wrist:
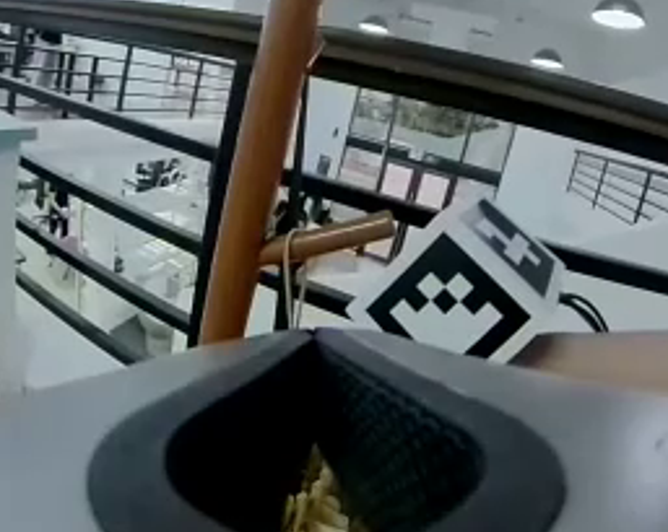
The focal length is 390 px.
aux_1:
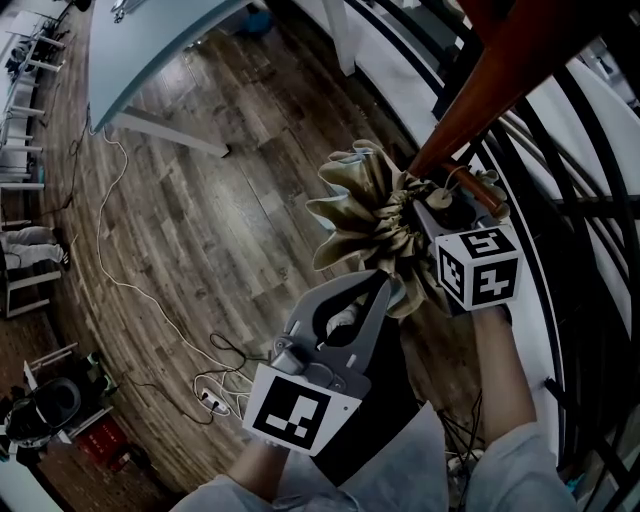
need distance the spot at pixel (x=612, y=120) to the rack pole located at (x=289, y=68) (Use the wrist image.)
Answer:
That's roughly 16.9 in.
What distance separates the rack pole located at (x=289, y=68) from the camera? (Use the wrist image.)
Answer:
7.5 in, roughly.
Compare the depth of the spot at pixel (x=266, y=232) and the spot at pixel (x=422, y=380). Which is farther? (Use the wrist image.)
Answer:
Farther: the spot at pixel (x=266, y=232)
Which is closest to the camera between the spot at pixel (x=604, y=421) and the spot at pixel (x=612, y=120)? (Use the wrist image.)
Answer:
Closer: the spot at pixel (x=604, y=421)
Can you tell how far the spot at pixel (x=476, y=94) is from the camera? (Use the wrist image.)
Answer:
17.7 in.
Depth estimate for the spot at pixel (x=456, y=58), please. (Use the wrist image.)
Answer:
About 17.4 in from the camera.
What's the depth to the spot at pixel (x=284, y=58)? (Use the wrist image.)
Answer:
The depth is 7.3 in.
